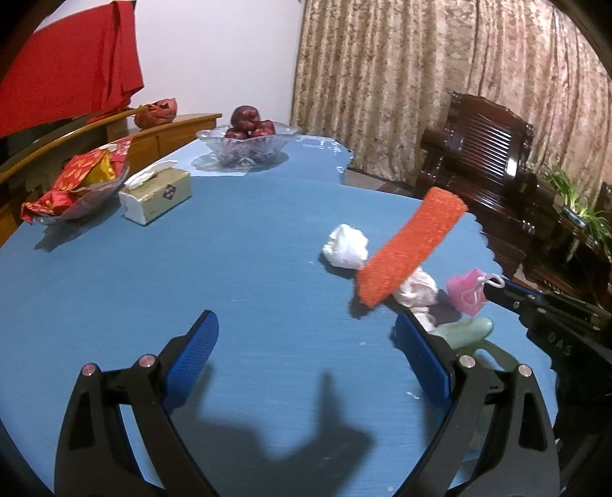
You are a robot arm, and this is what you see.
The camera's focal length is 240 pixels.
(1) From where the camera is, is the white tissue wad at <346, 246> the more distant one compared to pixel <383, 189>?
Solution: No.
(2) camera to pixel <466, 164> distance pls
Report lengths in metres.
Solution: The depth is 1.345m.
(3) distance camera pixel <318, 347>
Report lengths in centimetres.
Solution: The depth is 19.3cm.
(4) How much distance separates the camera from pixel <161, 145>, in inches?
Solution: 37.6in from the camera.
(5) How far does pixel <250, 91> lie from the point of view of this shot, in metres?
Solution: I'd estimate 1.679m.
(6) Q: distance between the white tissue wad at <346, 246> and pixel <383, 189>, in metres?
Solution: Straight line: 1.774m.
